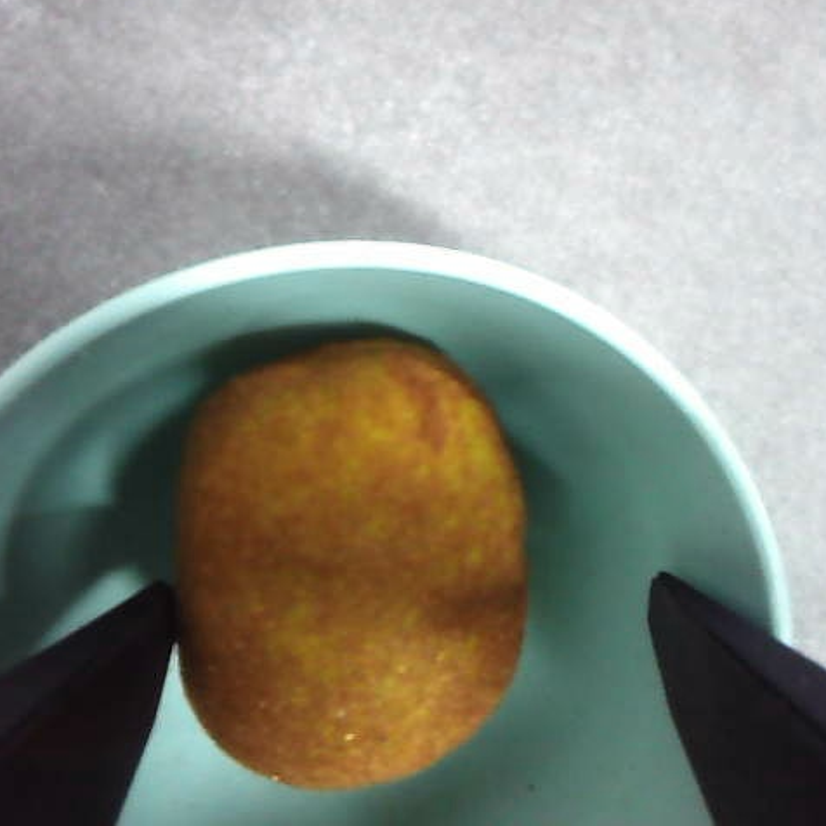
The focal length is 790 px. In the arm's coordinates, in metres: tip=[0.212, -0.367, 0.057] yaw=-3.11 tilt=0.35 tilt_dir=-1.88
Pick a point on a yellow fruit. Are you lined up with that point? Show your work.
Yellow fruit: at (354, 512)
Spot straight below the gripper: (422, 600)
Error right in the image: about -0.010 m
Error up in the image: about 0.016 m
Image right, in the arm's axes = (cos(yaw), sin(yaw)) = (cos(-3.11), sin(-3.11)) = (-1.000, -0.032)
Image up, in the arm's axes = (-sin(yaw), cos(yaw)) = (0.032, -1.000)
Move = error right * image right + error up * image up = -0.010 * (-1.000, -0.032) + 0.016 * (0.032, -1.000) = (0.011, -0.016) m
Target = tip + move = (0.212, -0.367) + (0.011, -0.016) = (0.223, -0.383) m
Distance to move = sqrt(0.011^2 + (-0.016)^2) = 0.019 m
Lined up (within 0.02 m)? 0.019 < 0.02, so yes
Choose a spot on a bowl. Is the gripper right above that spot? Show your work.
Bowl: at (33, 517)
Spot straight below the gripper: (422, 600)
Error right in the image: about -0.058 m
Error up in the image: about 0.015 m
Image right, in the arm's axes = (cos(yaw), sin(yaw)) = (cos(-3.11), sin(-3.11)) = (-1.000, -0.032)
Image up, in the arm's axes = (-sin(yaw), cos(yaw)) = (0.032, -1.000)
Move = error right * image right + error up * image up = -0.058 * (-1.000, -0.032) + 0.015 * (0.032, -1.000) = (0.058, -0.013) m
Target = tip + move = (0.212, -0.367) + (0.058, -0.013) = (0.270, -0.380) m
Distance to move = sqrt(0.058^2 + (-0.013)^2) = 0.059 m
Lined up (within 0.02 m)? 0.059 >= 0.02, so no
